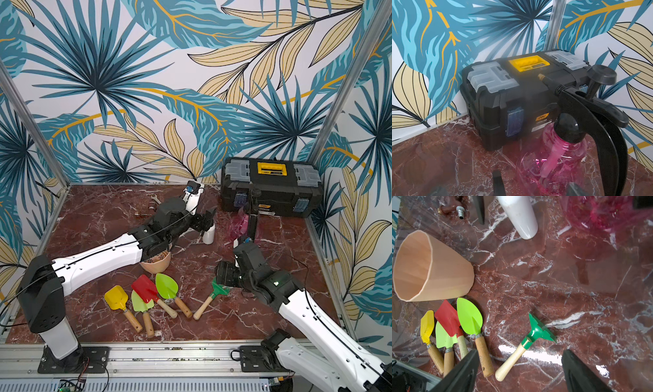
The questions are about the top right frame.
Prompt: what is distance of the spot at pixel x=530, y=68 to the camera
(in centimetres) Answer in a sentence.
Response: The depth of the spot at pixel x=530, y=68 is 44.2 cm.

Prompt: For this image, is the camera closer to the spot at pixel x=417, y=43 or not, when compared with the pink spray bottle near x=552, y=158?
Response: no

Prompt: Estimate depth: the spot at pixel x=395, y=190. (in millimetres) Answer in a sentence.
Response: The range from the camera to the spot at pixel x=395, y=190 is 294 mm.

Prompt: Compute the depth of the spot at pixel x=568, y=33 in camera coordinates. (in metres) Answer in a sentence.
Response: The spot at pixel x=568, y=33 appears at a camera distance of 0.605 m.

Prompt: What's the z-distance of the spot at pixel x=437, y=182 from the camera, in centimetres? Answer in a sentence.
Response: The distance between the lens and the spot at pixel x=437, y=182 is 32.5 cm.

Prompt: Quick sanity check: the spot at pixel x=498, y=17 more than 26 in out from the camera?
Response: no

